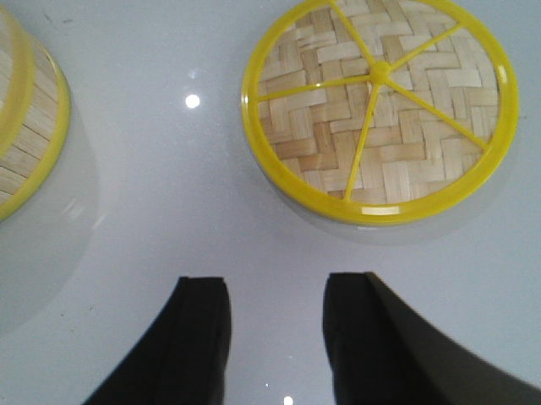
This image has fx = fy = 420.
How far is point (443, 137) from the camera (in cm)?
31.7
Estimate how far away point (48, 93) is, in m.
0.35
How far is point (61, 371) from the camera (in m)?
0.32
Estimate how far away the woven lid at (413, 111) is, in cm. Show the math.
Actual span ≈ 21.6 cm
Edges: (243, 111), (516, 111)
Span in pixels = 516 − 243 = 273 px
Depth = focal length × actual span / span in pixels = 420 × 21.6 / 273 = 33.2 cm
